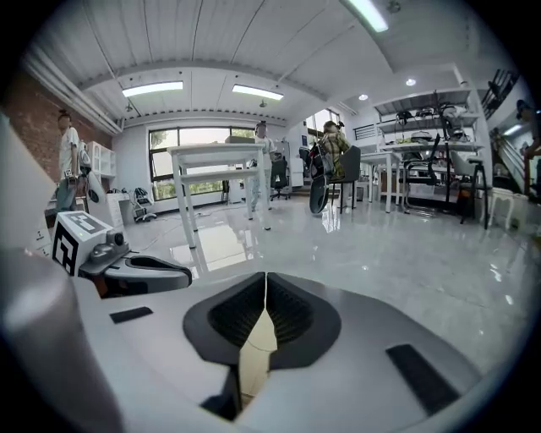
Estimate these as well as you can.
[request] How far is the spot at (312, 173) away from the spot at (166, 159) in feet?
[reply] 13.7 ft
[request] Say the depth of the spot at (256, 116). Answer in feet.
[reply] 12.6 ft
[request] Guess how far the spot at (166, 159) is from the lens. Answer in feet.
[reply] 10.4 ft
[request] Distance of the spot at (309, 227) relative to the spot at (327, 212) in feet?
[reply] 2.1 ft
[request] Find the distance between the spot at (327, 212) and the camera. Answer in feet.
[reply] 5.4 ft
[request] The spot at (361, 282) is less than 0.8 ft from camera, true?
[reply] No
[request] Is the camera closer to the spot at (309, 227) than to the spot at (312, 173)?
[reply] Yes
